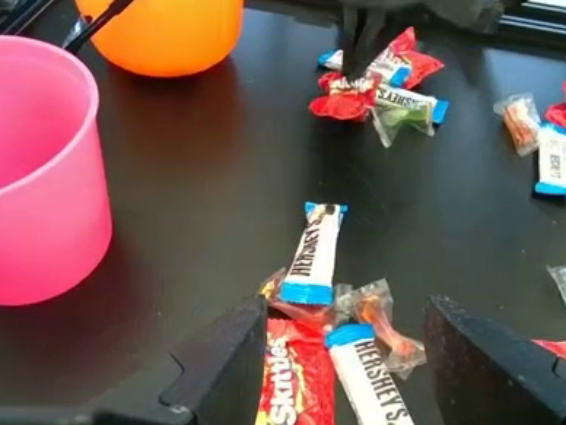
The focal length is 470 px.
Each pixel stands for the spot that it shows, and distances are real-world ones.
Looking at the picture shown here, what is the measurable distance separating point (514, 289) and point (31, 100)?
1.199 ft

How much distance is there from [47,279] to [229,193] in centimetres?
14.9

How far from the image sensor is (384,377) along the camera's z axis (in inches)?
11.24

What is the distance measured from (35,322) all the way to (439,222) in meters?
0.30

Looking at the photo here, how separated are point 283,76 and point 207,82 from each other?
0.253ft

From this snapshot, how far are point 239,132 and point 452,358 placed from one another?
0.37 metres

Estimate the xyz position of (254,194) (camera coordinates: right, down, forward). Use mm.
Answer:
(-23, -14, 384)

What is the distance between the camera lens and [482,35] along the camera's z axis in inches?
22.20

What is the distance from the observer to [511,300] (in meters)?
0.34

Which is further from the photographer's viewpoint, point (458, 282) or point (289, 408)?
point (458, 282)

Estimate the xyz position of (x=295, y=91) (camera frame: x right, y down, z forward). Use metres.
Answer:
(0.012, -0.120, 0.475)

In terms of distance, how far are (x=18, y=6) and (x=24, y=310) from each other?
0.37 metres

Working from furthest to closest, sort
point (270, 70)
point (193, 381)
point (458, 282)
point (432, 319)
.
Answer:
point (270, 70)
point (458, 282)
point (432, 319)
point (193, 381)

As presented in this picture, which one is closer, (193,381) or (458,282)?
(193,381)

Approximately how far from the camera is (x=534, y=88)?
0.51 meters

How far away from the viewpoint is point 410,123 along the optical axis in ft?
1.49

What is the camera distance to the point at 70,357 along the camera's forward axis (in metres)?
0.29

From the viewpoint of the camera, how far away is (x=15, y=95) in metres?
0.32

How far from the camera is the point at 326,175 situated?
403mm

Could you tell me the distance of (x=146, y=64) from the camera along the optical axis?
1.463 feet

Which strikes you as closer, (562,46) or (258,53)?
(258,53)

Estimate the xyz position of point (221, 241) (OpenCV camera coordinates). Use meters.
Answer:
(-0.046, 0.022, 0.353)

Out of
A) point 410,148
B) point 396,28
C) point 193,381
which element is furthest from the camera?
point 410,148
